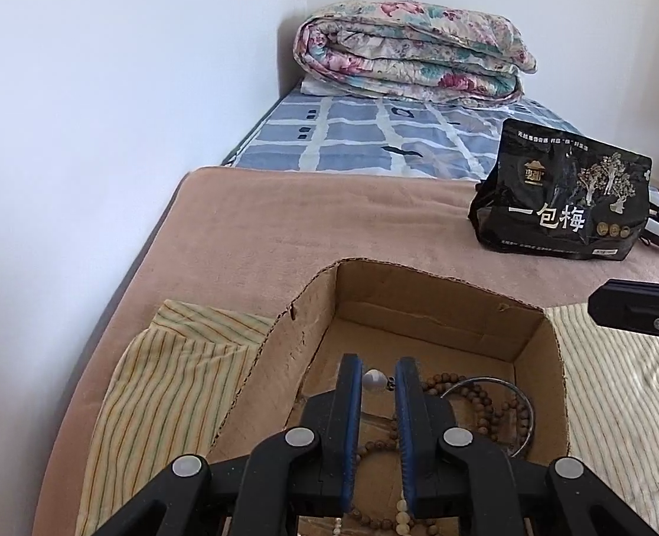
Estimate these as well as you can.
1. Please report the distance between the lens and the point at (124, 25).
270 mm.
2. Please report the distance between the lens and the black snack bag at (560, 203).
352 mm.
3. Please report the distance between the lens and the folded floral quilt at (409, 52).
918 mm.
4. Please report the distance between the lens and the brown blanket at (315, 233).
410 mm.
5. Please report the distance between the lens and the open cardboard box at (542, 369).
208 mm.
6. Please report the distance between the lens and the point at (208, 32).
468 mm.
